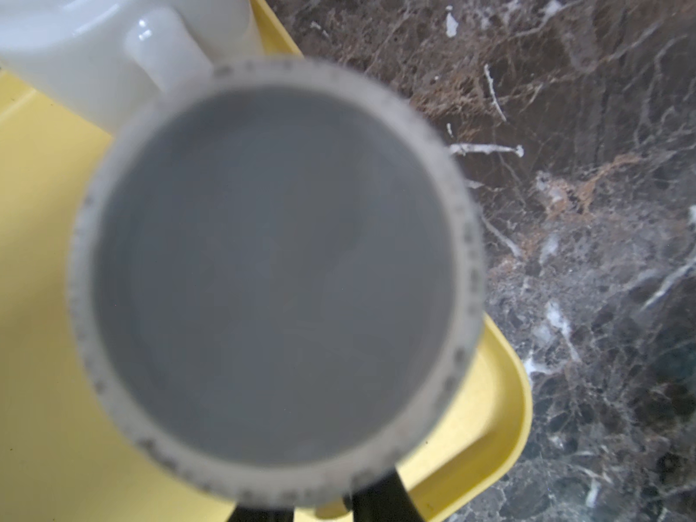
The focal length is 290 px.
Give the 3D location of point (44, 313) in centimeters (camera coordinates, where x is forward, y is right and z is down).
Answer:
(13.2, -15.2, 2.4)

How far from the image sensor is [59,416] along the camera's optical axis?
12.9 cm

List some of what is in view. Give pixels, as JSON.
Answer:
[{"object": "grey mug", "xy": [273, 271]}]

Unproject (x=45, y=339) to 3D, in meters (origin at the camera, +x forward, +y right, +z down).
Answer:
(0.131, -0.151, 0.036)

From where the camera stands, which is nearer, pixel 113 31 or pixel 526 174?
pixel 113 31

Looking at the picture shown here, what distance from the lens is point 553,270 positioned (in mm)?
145

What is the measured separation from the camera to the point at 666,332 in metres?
0.14

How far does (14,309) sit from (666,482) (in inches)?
12.41

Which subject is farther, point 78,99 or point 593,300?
point 593,300

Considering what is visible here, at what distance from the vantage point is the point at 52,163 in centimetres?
13.6

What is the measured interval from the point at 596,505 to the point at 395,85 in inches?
7.97

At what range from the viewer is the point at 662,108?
5.94 inches

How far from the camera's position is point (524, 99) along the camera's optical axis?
0.15 meters

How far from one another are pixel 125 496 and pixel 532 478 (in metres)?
0.19

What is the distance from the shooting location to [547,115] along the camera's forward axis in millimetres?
149

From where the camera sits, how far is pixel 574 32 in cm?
15.2

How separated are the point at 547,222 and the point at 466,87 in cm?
7.2
